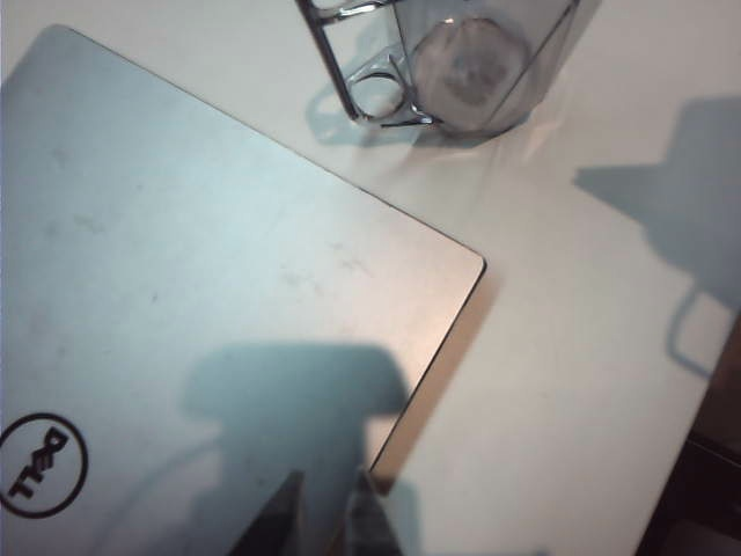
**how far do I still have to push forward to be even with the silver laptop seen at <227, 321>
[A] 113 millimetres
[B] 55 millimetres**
A

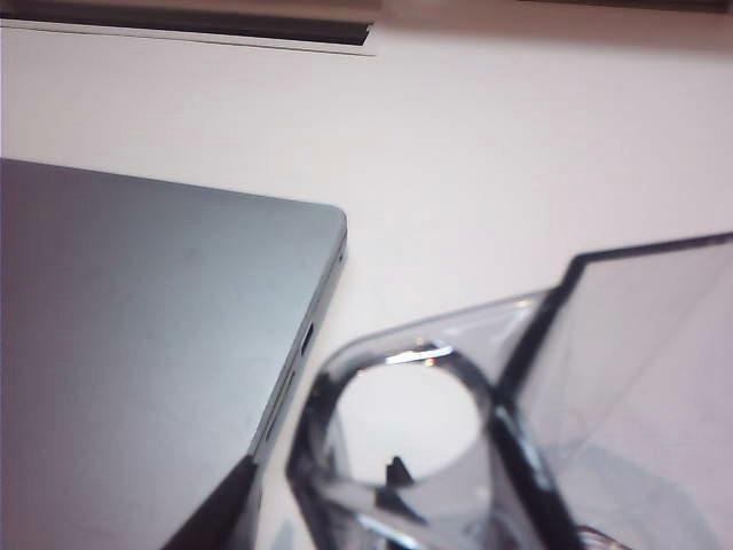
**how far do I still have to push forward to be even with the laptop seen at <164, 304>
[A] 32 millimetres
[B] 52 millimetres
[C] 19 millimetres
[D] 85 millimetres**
D

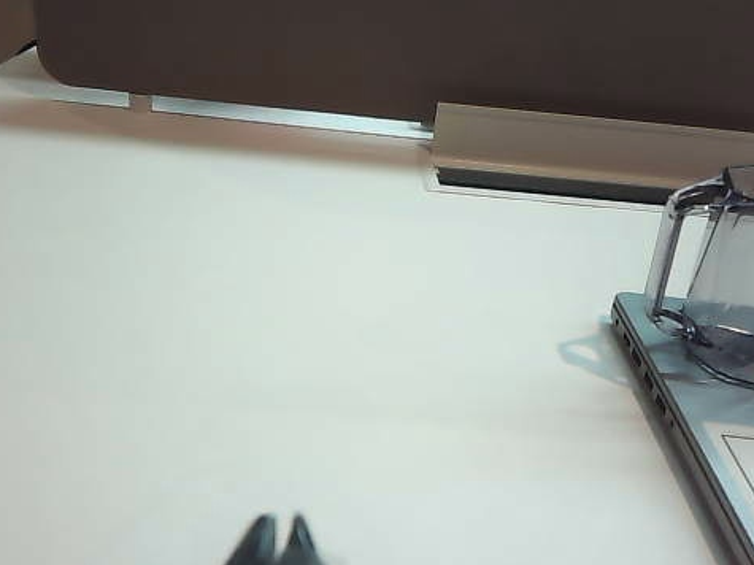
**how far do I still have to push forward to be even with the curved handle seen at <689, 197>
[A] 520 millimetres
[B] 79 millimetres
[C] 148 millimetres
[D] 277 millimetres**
D

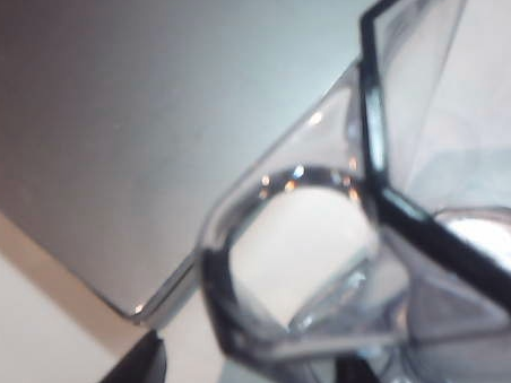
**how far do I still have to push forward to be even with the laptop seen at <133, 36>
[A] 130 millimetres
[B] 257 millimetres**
A

